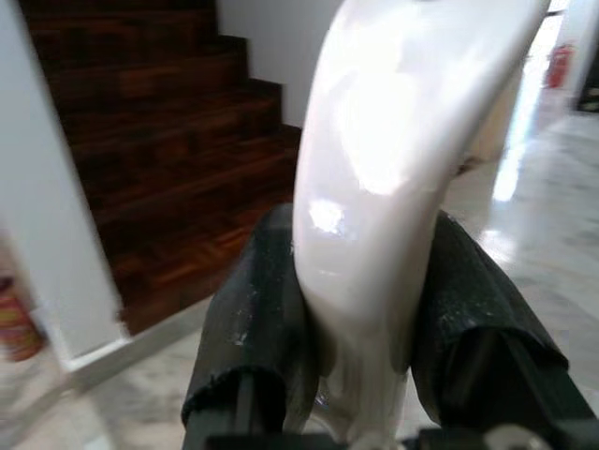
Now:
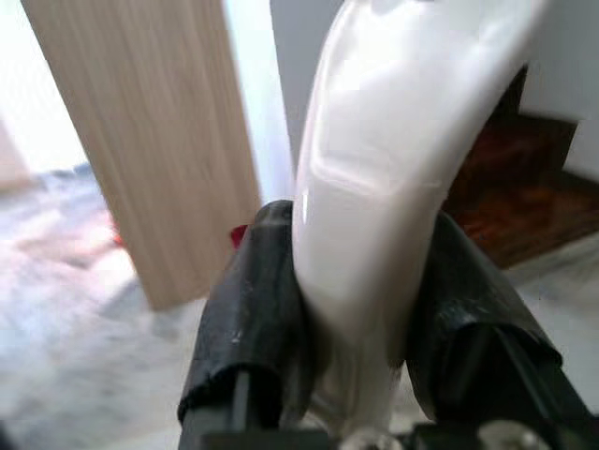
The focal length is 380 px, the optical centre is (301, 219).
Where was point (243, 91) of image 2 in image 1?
out of view
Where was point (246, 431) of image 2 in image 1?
on the gripper
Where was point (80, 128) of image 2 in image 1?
out of view
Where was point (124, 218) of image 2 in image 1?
out of view
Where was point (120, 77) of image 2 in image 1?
out of view
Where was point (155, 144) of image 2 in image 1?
out of view
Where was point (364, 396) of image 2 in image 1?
on the gripper
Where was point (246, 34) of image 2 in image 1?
out of view
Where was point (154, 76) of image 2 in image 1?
out of view
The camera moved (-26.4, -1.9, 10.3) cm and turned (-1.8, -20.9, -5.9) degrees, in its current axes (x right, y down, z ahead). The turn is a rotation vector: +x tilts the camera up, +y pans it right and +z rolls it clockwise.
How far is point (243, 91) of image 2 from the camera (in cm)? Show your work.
Same point in image 1: out of view, so can't triangulate
Depth ≈ 99.6 cm
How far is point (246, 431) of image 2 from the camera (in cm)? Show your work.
Same point in image 1: it moves with the camera, so can't triangulate
Depth ≈ 7.0 cm
